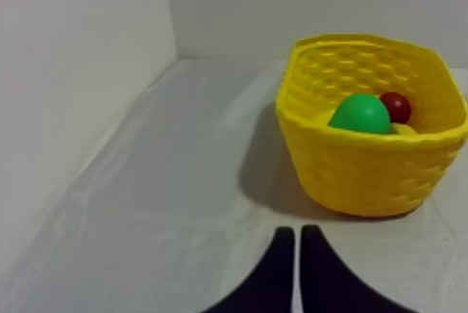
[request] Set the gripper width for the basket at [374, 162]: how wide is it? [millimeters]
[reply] 182 millimeters.
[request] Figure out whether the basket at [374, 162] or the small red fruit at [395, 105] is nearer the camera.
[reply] The basket.
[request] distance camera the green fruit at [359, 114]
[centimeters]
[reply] 40.9 centimeters.
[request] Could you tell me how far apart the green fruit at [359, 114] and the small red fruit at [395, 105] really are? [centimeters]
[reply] 8.3 centimeters.
